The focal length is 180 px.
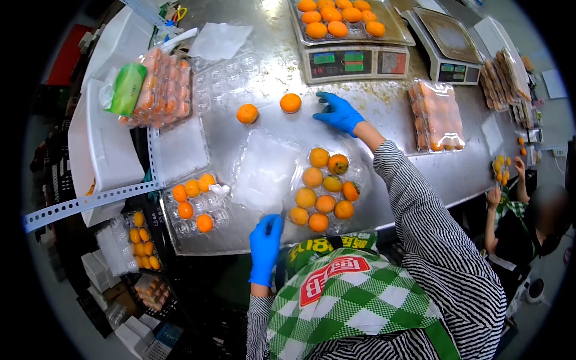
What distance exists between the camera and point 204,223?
1.559 feet

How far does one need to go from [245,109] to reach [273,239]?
0.331 meters

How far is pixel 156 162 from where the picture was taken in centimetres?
49.3

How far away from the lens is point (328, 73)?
442 mm

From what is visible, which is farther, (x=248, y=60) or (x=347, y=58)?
(x=248, y=60)

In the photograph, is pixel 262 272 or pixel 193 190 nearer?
pixel 262 272

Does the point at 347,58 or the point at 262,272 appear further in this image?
the point at 347,58

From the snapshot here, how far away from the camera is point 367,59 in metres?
0.410

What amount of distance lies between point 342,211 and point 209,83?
1.809ft

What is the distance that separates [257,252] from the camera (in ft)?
1.186

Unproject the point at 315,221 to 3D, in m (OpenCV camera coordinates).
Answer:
(0.040, 0.101, 0.468)

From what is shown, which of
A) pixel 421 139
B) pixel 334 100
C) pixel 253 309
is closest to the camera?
pixel 253 309

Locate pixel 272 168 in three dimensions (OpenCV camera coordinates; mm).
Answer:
(-76, -36, 490)

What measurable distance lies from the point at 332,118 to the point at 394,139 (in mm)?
241

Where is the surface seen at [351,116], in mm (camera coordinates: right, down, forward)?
(111, -143, 372)

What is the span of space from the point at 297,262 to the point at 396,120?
0.492 metres

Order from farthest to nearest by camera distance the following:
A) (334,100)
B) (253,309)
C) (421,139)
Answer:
(421,139) → (334,100) → (253,309)

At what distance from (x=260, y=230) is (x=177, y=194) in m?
0.303

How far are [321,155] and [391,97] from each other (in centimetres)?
30.1

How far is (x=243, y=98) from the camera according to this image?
477 mm

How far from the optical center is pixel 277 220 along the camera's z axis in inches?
15.56

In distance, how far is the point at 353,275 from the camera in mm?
206

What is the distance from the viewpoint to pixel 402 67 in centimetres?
42.1
